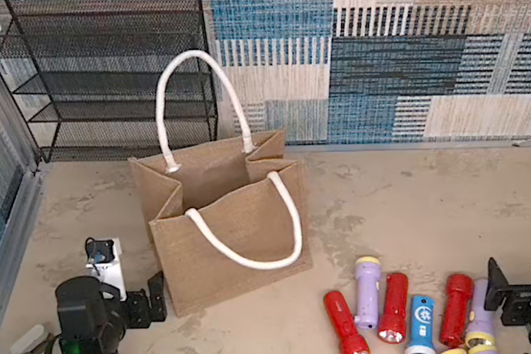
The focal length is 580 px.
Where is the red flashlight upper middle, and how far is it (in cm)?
(392, 329), 94.4 cm
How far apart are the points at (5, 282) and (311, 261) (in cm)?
55.8
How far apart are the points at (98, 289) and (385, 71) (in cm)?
68.5
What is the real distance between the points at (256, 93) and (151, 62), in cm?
21.0
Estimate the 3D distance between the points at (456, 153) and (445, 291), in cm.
35.2
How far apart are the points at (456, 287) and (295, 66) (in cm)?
50.7
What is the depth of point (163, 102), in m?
0.879
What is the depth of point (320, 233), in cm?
109.5
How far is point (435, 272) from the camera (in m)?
1.038
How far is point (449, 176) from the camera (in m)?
1.191
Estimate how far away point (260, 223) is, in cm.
91.3
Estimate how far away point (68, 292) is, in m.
0.749
